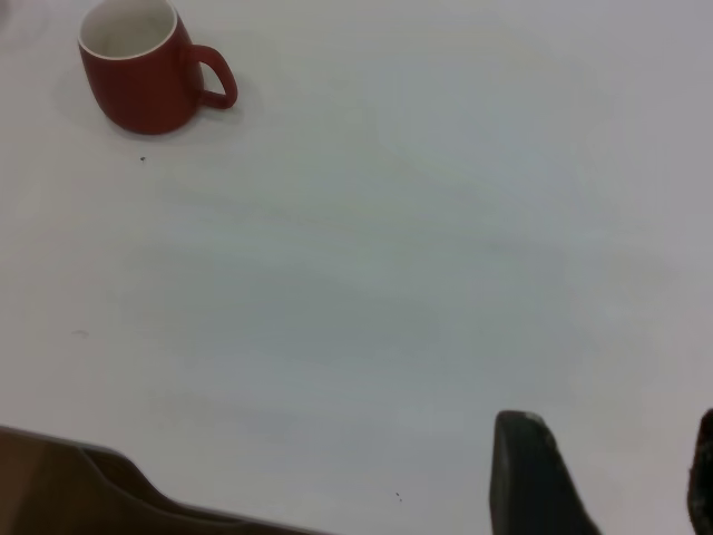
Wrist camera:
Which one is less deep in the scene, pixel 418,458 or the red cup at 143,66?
pixel 418,458
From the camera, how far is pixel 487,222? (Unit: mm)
544 millimeters
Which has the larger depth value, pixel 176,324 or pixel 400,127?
pixel 400,127
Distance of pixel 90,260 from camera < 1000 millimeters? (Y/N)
Y
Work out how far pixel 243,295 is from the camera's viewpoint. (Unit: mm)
518 millimeters
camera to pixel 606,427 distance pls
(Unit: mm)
462 millimeters
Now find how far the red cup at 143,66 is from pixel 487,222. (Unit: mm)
296 millimeters
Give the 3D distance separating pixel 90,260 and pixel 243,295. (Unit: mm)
127 millimeters
